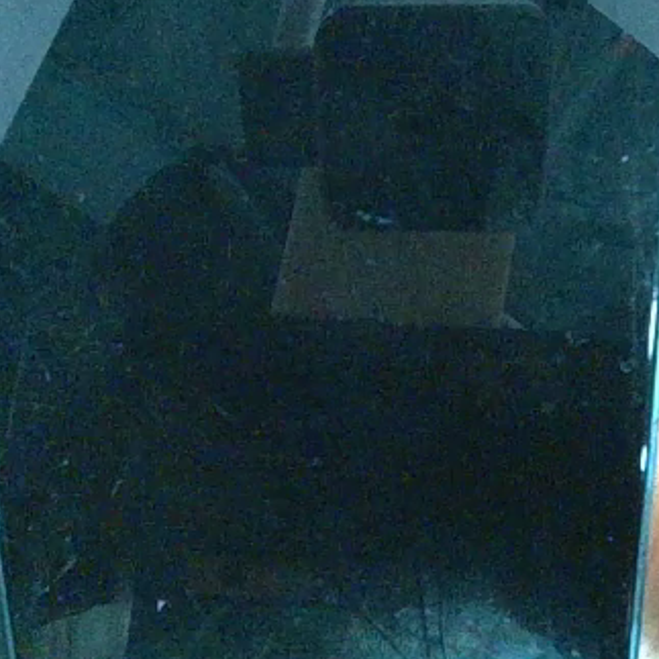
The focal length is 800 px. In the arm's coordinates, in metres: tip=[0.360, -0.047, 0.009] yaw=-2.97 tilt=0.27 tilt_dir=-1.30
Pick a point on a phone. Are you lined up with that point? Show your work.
Phone: pixel (313, 121)
Where the gripper would land: (362, 598)
Error right in the picture: about -0.004 m
Error up in the picture: about 0.055 m
Picture right, in the arm's axes = (cos(yaw), sin(yaw)) = (cos(-2.97), sin(-2.97)) = (-0.985, -0.171)
Picture up, in the arm's axes = (-sin(yaw), cos(yaw)) = (0.171, -0.985)
Move = error right * picture right + error up * picture up = -0.004 * (-0.985, -0.171) + 0.055 * (0.171, -0.985) = (0.013, -0.053) m
Goal = tip + move = (0.360, -0.047) + (0.013, -0.053) = (0.373, -0.100) m
Length of the move = sqrt(0.013^2 + (-0.053)^2) = 0.055 m
Lined up (within 0.02 m)? 0.055 >= 0.02, so no
